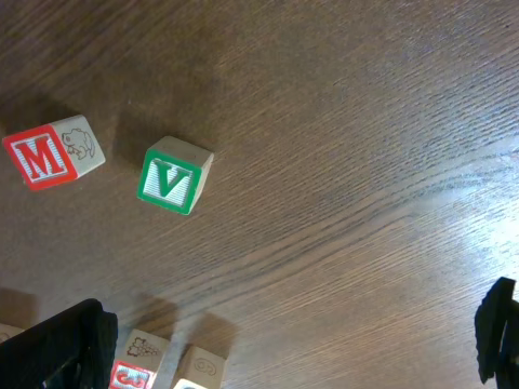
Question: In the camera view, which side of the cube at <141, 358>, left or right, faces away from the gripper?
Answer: left

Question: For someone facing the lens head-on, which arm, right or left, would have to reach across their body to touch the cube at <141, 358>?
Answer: left

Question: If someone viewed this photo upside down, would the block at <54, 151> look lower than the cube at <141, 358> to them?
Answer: yes

